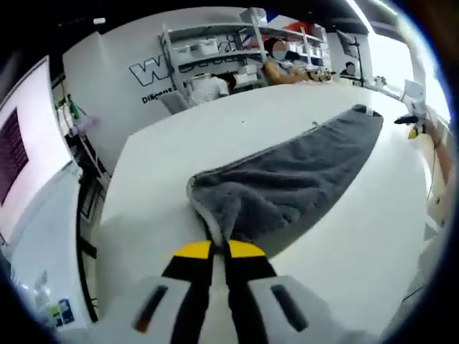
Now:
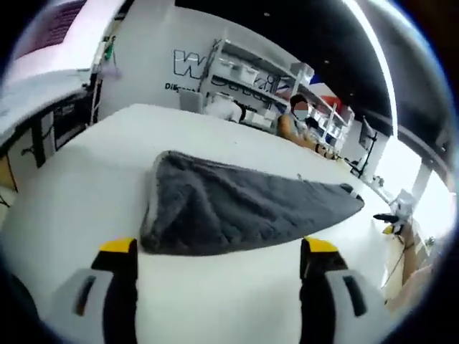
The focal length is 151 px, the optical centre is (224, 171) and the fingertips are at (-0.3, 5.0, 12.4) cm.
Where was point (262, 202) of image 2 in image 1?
[300, 175]
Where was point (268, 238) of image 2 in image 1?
[320, 205]
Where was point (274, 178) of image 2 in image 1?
[296, 142]
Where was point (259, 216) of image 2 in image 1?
[306, 188]
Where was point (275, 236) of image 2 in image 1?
[326, 200]
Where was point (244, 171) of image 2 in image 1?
[268, 152]
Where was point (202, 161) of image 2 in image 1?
[227, 167]
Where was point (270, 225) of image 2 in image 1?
[318, 191]
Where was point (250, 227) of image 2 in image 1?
[303, 200]
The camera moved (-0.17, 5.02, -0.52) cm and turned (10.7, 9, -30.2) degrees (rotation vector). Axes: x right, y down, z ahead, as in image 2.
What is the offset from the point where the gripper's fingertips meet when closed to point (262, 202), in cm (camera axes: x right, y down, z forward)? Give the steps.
Match in image 1: (300, 175)
Lens distortion: too large to triangulate
Depth ≈ 20.3 cm
Right of the camera ≈ 5.4 cm
Down from the camera ≈ 4.3 cm
Offset = (right, down, depth) - fingertips = (5.4, 4.3, 20.3) - (-0.3, 5.0, 12.4) = (5.7, -0.7, 7.9) cm
Between the fingers? no
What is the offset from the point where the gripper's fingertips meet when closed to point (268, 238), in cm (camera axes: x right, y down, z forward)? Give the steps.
Match in image 1: (320, 205)
Lens distortion: too large to triangulate
Depth ≈ 16.1 cm
Right of the camera ≈ 5.3 cm
Down from the camera ≈ 7.9 cm
Offset = (right, down, depth) - fingertips = (5.3, 7.9, 16.1) - (-0.3, 5.0, 12.4) = (5.6, 2.9, 3.7) cm
Between the fingers? no
